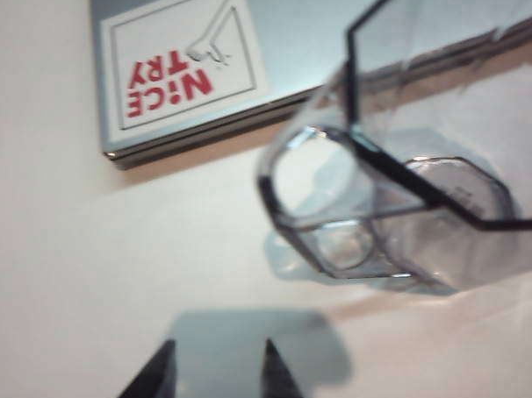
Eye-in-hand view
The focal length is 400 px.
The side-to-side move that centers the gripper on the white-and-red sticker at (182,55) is 3.5cm to the left.
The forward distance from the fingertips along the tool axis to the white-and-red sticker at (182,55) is 16.8cm.
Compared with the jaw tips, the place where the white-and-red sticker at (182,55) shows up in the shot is higher.
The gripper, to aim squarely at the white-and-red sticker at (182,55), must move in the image up.
